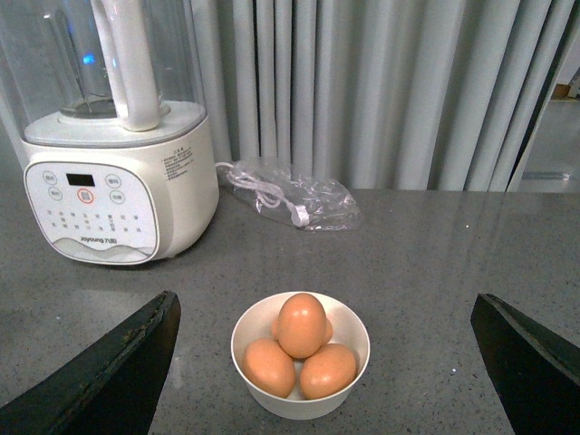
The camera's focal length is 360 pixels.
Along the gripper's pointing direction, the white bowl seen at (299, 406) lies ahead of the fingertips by 8.7 centimetres.
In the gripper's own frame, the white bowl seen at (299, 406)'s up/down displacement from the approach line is 18.3 centimetres down.
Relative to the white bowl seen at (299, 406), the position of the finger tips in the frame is higher.
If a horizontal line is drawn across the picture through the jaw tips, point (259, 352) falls below it.
